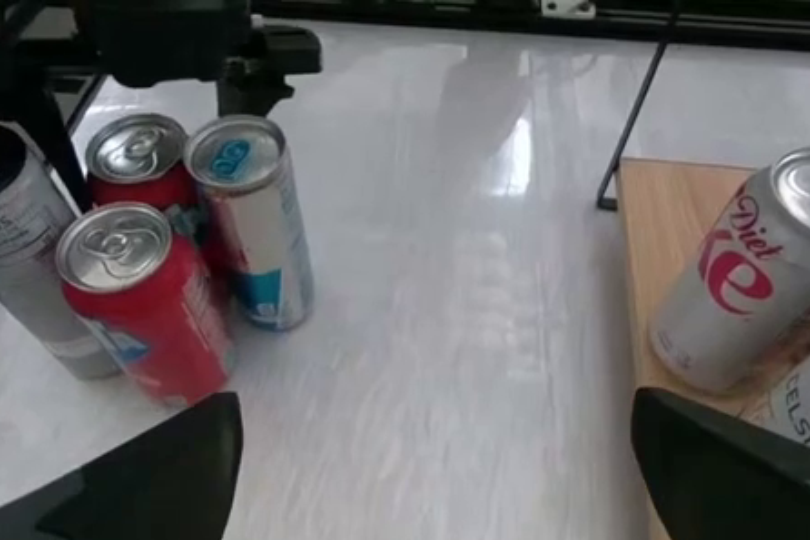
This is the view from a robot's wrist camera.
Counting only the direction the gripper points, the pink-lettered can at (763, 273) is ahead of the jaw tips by 13.6 cm.
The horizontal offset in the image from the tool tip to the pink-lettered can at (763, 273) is 14.7 cm right.
